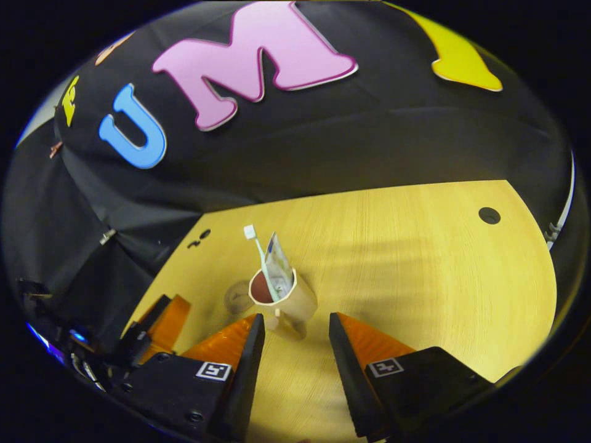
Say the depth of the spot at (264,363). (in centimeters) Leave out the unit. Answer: 23.5
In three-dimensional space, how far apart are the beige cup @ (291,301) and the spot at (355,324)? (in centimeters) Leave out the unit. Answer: 15.0
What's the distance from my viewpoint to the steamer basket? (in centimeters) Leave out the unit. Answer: no steamer basket visible
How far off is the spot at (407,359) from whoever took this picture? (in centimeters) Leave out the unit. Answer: 6.0
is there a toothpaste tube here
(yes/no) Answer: yes
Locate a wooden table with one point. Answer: (420,258)
